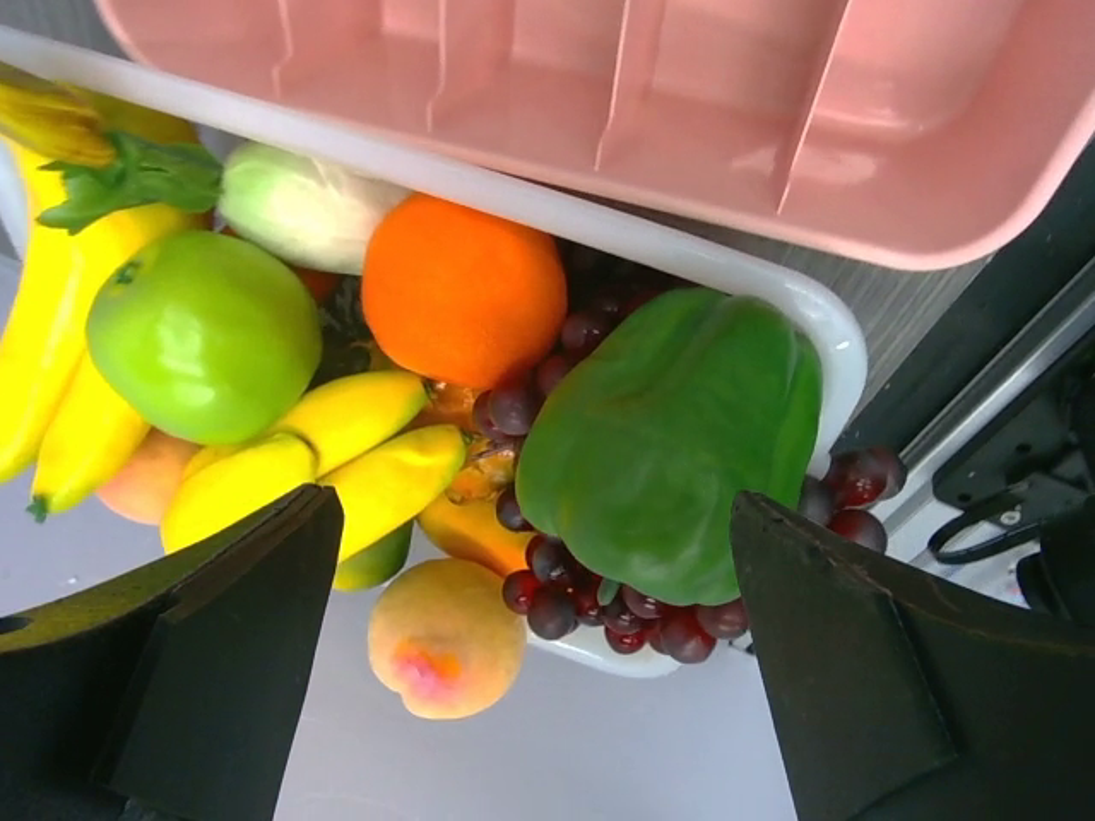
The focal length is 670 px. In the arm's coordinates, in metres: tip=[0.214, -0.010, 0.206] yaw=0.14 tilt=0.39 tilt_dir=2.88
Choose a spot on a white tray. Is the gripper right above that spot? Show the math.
White tray: at (555, 211)
Where the gripper would land: (622, 323)
Error right in the image ≈ -0.027 m
Error up in the image ≈ 0.026 m
Image right, in the arm's axes = (cos(yaw), sin(yaw)) = (cos(0.14), sin(0.14)) = (0.990, 0.140)
Image up, in the arm's axes = (-sin(yaw), cos(yaw)) = (-0.140, 0.990)
Move = error right × image right + error up × image up = -0.027 × (0.990, 0.140) + 0.026 × (-0.140, 0.990) = (-0.030, 0.022) m
New position = tip + move = (0.214, -0.010) + (-0.030, 0.022) = (0.184, 0.012) m
Distance to move = √((-0.030)² + 0.022²) = 0.037 m
Lined up (within 0.02 m)? 0.037 ≥ 0.02, so no
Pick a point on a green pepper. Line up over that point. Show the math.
Green pepper: at (666, 437)
Where the gripper would land: (622, 323)
Error right in the image ≈ 0.022 m
Error up in the image ≈ -0.006 m
Image right, in the arm's axes = (cos(yaw), sin(yaw)) = (cos(0.14), sin(0.14)) = (0.990, 0.140)
Image up, in the arm's axes = (-sin(yaw), cos(yaw)) = (-0.140, 0.990)
Move = error right × image right + error up × image up = 0.022 × (0.990, 0.140) + (-0.006) × (-0.140, 0.990) = (0.023, -0.003) m
New position = tip + move = (0.214, -0.010) + (0.023, -0.003) = (0.237, -0.013) m
Distance to move = √(0.023² + (-0.003)²) = 0.023 m
Lined up already (within 0.02 m)? 0.023 ≥ 0.02, so no
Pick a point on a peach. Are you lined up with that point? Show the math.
Peach: at (447, 637)
Where the gripper would land: (622, 323)
Error right in the image ≈ -0.058 m
Error up in the image ≈ -0.163 m
Image right, in the arm's axes = (cos(yaw), sin(yaw)) = (cos(0.14), sin(0.14)) = (0.990, 0.140)
Image up, in the arm's axes = (-sin(yaw), cos(yaw)) = (-0.140, 0.990)
Move = error right × image right + error up × image up = -0.058 × (0.990, 0.140) + (-0.163) × (-0.140, 0.990) = (-0.035, -0.169) m
New position = tip + move = (0.214, -0.010) + (-0.035, -0.169) = (0.179, -0.179) m
Distance to move = √((-0.035)² + (-0.169)²) = 0.173 m
Lined up (within 0.02 m)? 0.173 ≥ 0.02, so no
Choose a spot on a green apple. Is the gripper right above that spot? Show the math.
Green apple: at (202, 332)
Where the gripper would land: (622, 323)
Error right in the image ≈ -0.138 m
Error up in the image ≈ -0.019 m
Image right, in the arm's axes = (cos(yaw), sin(yaw)) = (cos(0.14), sin(0.14)) = (0.990, 0.140)
Image up, in the arm's axes = (-sin(yaw), cos(yaw)) = (-0.140, 0.990)
Move = error right × image right + error up × image up = -0.138 × (0.990, 0.140) + (-0.019) × (-0.140, 0.990) = (-0.134, -0.038) m
New position = tip + move = (0.214, -0.010) + (-0.134, -0.038) = (0.080, -0.048) m
Distance to move = √((-0.134)² + (-0.038)²) = 0.139 m
Lined up (within 0.02 m)? 0.139 ≥ 0.02, so no
